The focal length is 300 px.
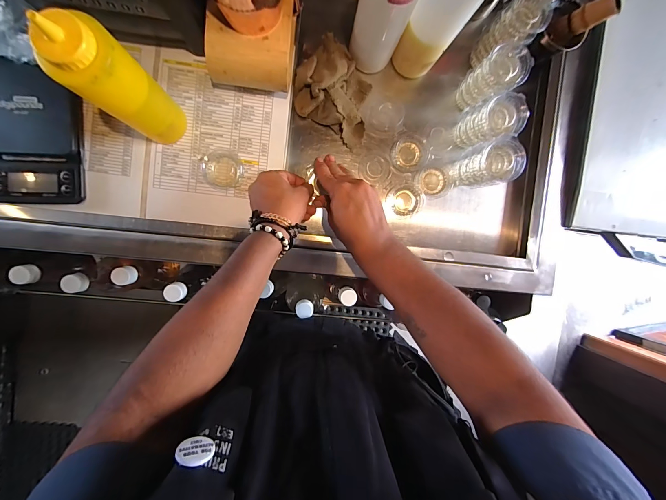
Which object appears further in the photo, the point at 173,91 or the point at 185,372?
the point at 173,91

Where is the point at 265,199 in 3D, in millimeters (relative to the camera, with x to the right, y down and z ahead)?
(-88, -66, 392)

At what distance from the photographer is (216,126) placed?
456mm

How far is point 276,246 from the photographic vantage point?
0.36 meters

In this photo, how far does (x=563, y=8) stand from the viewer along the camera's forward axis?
442 mm

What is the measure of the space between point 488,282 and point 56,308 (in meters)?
1.54

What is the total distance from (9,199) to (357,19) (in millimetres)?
548

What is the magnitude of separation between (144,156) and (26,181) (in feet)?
0.51

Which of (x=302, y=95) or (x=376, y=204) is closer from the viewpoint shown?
(x=376, y=204)

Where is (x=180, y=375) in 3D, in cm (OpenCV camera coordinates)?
(-13.8, 11.4, 27.3)

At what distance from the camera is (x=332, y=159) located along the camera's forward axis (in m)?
0.47

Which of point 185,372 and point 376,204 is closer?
point 185,372

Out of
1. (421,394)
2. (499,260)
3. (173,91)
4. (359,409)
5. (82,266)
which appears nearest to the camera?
(359,409)

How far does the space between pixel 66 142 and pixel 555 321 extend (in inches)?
75.19

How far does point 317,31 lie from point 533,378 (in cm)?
57.6

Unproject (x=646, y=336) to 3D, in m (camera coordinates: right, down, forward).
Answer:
(1.458, 0.401, 1.404)

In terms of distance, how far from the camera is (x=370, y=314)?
625 millimetres

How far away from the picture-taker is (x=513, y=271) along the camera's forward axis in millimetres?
518

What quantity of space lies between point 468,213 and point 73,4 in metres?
0.62

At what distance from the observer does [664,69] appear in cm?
48.7

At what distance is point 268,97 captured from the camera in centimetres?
46.1

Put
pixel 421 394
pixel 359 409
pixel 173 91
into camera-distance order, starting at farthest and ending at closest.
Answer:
pixel 173 91 → pixel 421 394 → pixel 359 409

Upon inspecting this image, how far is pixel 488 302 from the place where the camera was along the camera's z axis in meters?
0.59
